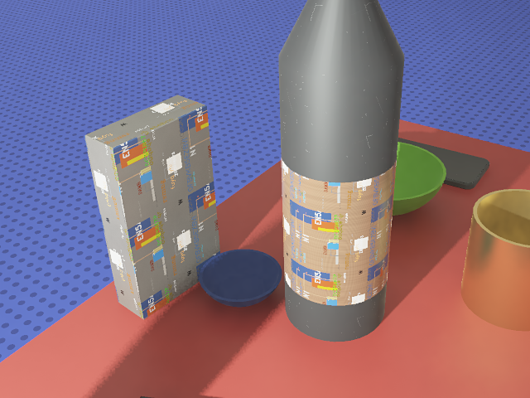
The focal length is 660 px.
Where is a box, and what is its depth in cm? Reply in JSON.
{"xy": [156, 201], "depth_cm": 54.5}
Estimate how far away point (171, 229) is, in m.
0.570
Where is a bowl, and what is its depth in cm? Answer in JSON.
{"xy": [240, 277], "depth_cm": 62.3}
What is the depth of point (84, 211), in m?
2.324
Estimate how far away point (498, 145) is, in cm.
82.9
